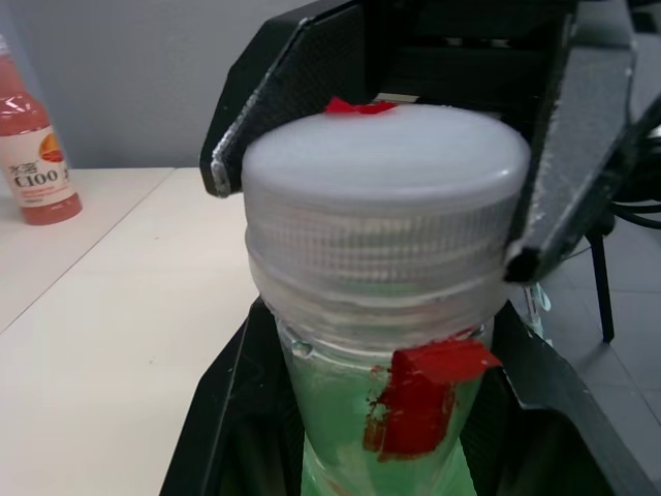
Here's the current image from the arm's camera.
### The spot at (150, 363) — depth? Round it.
28 cm

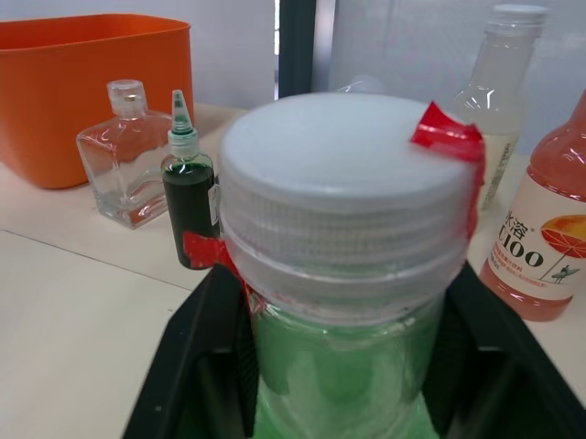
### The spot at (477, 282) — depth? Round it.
7 cm

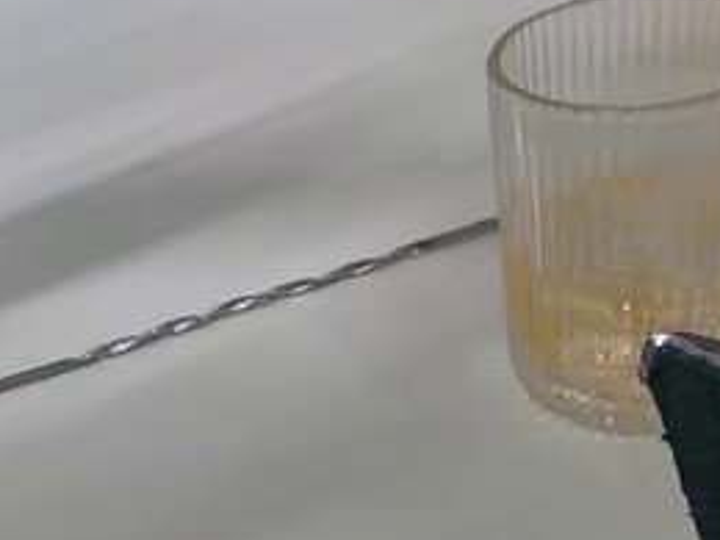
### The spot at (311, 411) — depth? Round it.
31 cm

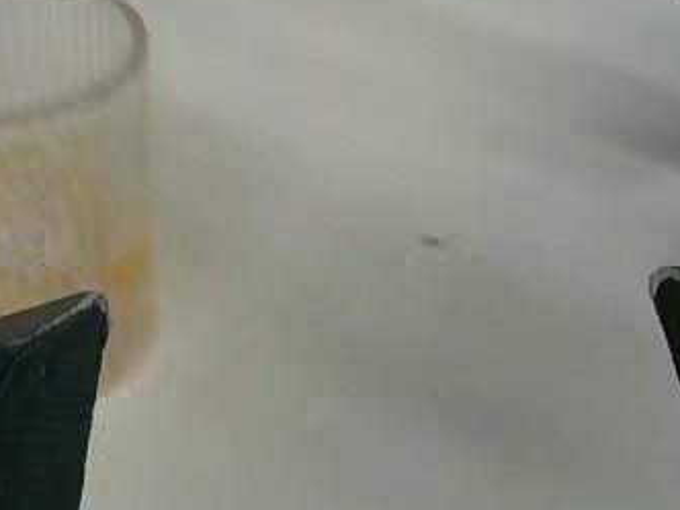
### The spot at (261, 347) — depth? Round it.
24 cm

